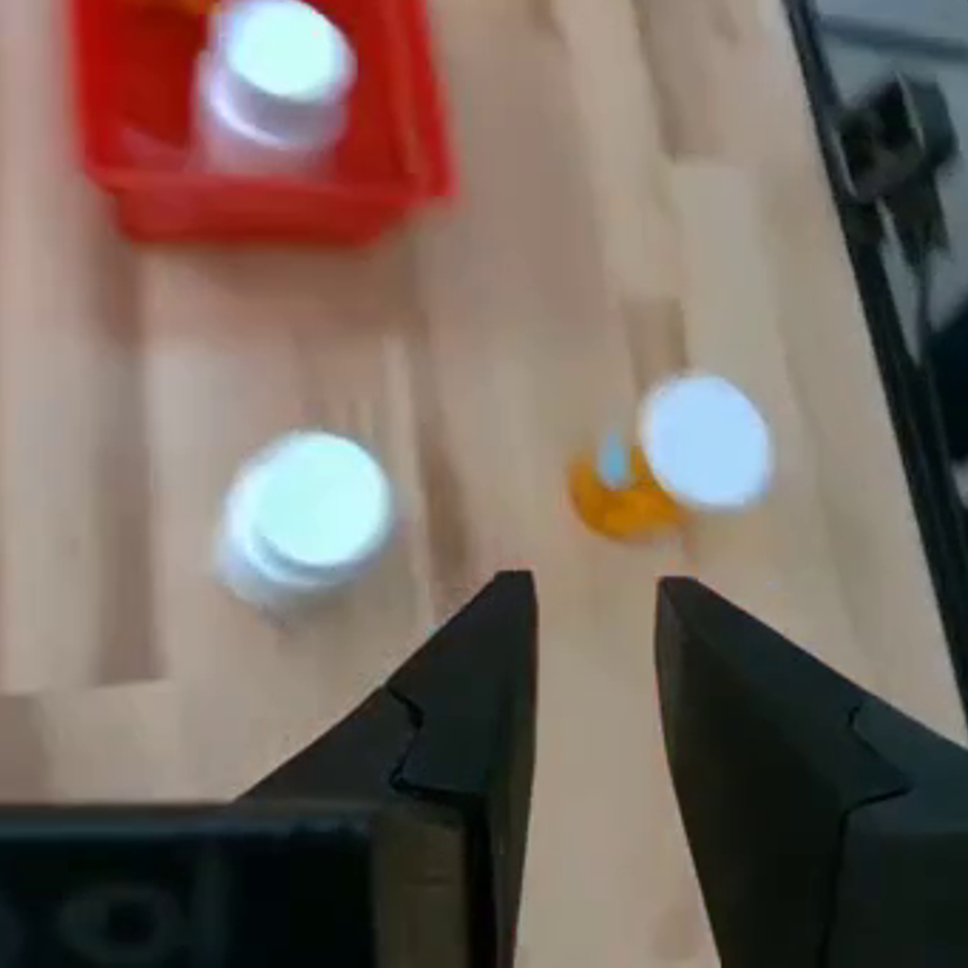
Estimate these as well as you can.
In the camera view, does sliding the white bottle seen at (273, 69) toward the white cap seen at (702, 430) mean moving it left or right?
right
Suppose the white bottle seen at (273, 69) gets towed away from the white cap seen at (702, 430). Which side of the white bottle seen at (273, 69) is at the front, left or right?
left
If objects were handed over in order from the top of the image to the bottom, which of the white bottle seen at (273, 69) or the white cap seen at (702, 430) would be handed over last?
the white cap
